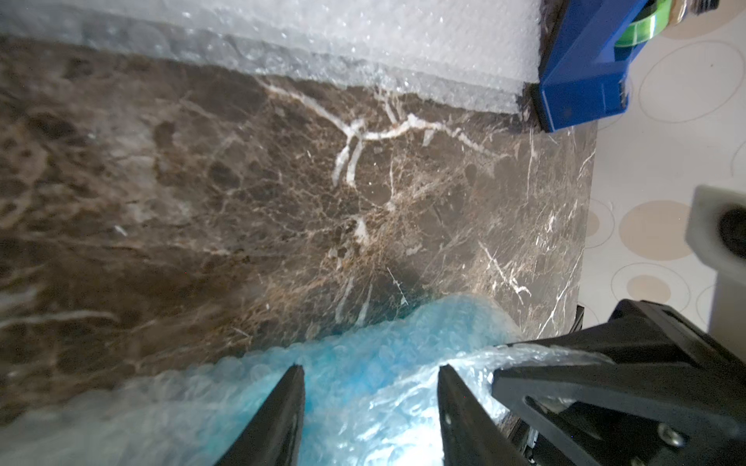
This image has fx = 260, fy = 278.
[request] Distance and direction, both horizontal and vertical, from the gripper's aim to the bubble wrap at [172, 418]? Roughly is fine.
[reply] 7 centimetres left, then 1 centimetre down
[request] Estimate depth: the bubble wrap at [172, 418]. Roughly is fine.
[reply] 10 centimetres
